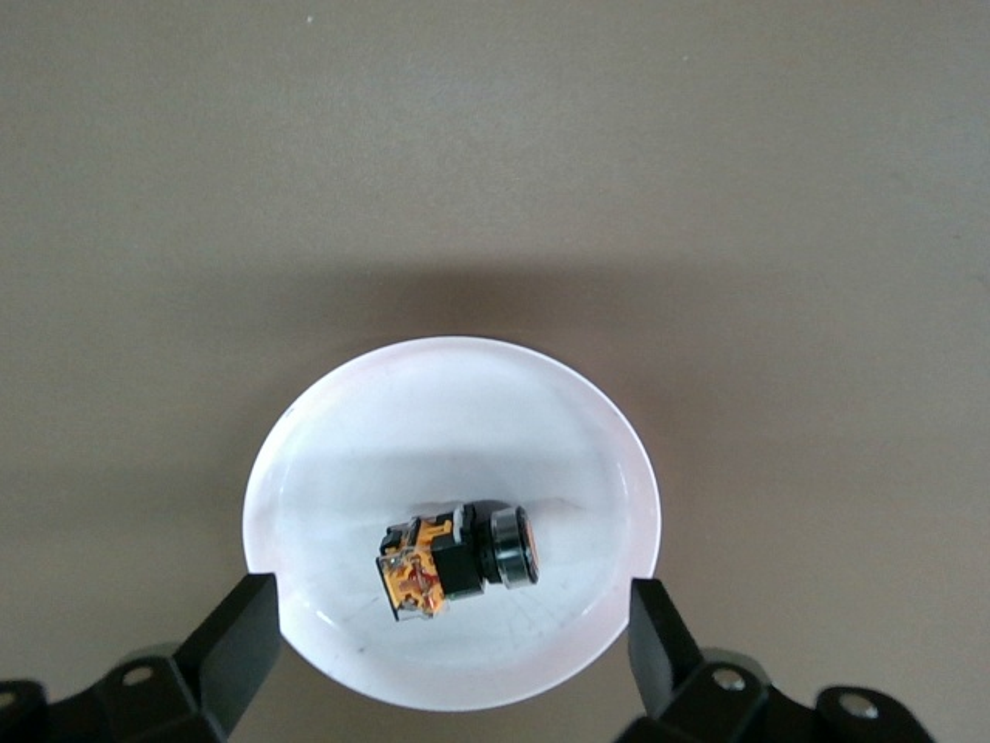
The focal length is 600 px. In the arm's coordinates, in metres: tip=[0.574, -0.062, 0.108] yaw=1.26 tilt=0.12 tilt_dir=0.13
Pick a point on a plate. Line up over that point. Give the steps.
Plate: pixel (424, 426)
Where the gripper would land: (459, 450)
Gap right in the image ≈ -0.015 m
Gap up in the image ≈ 0.012 m
Image right, in the arm's axes = (cos(yaw), sin(yaw)) = (cos(1.26), sin(1.26)) = (0.306, 0.952)
Image up, in the arm's axes = (-sin(yaw), cos(yaw)) = (-0.952, 0.306)
Move = gap right × image right + gap up × image up = -0.015 × (0.306, 0.952) + 0.012 × (-0.952, 0.306) = (-0.016, -0.011) m
New position = tip + move = (0.574, -0.062) + (-0.016, -0.011) = (0.558, -0.073) m
Length of the move = √((-0.016)² + (-0.011)²) = 0.019 m
Already lined up (within 0.02 m)? 0.019 < 0.02, so yes
